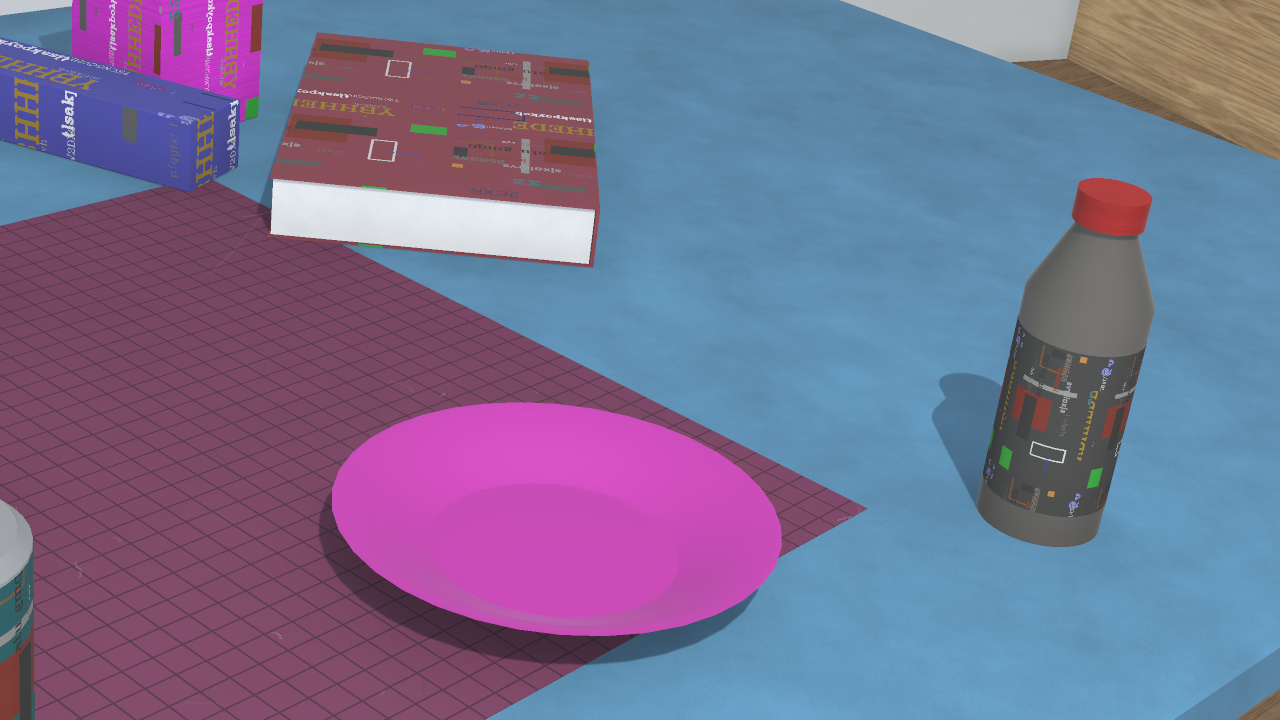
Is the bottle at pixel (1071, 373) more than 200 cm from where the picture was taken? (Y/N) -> N.
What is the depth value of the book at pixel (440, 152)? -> Around 109.7 cm.
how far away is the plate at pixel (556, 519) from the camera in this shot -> Around 82.2 cm.
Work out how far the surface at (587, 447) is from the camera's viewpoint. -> Around 86.1 cm.
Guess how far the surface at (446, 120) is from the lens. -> Around 114.3 cm.
